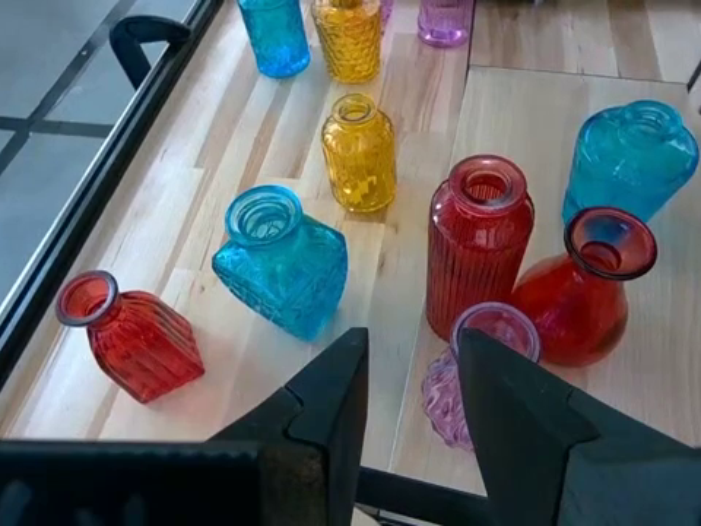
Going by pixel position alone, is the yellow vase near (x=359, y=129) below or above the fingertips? above
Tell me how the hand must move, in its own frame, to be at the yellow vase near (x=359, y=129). left: 2.4 cm, up: 3.1 cm, forward: 28.2 cm
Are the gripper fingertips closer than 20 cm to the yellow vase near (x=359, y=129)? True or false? false
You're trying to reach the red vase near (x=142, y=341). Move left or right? left
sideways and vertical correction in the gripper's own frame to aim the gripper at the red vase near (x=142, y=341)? left: 16.4 cm, down: 9.5 cm
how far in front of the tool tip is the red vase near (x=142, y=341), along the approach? 17.5 cm
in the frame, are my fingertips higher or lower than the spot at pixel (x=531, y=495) higher
